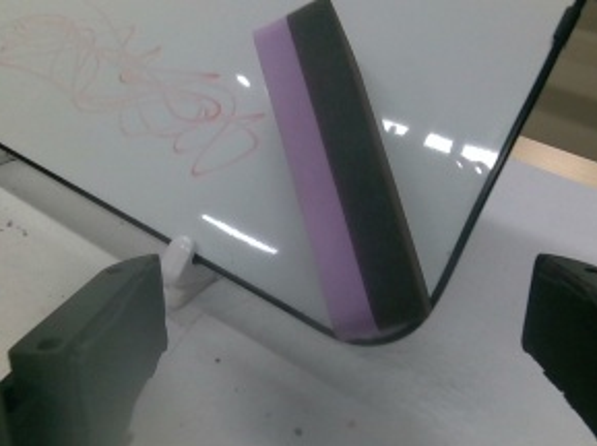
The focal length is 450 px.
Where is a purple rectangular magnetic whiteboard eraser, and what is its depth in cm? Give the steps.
Position in the image: (374, 292)
Opposite edges: (296, 185), (387, 160)
Size in the image = √((387 − 296)² + (185 − 160)²) = 94 px
True size ≈ 2.9 cm
Depth = focal length × true size / size in the image = 450 × 2.9 / 94 = 13.9 cm
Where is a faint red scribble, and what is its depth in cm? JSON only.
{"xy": [174, 106], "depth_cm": 21.5}
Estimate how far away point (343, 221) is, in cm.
13.3
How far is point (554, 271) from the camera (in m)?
0.089
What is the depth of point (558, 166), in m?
0.401
